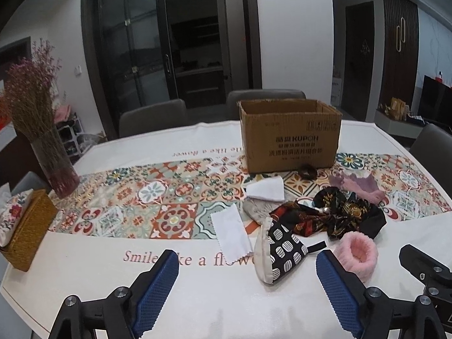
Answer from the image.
If a camera's view just spans the white cloth seen at [232, 236], would the cardboard box seen at [287, 134] at that same distance fit inside it too?
a) no
b) yes
a)
Which would hide a smaller part of the camera image when carried close to the lens, the white cloth seen at [232, 236] or the cardboard box seen at [287, 134]?
a) the cardboard box
b) the white cloth
b)
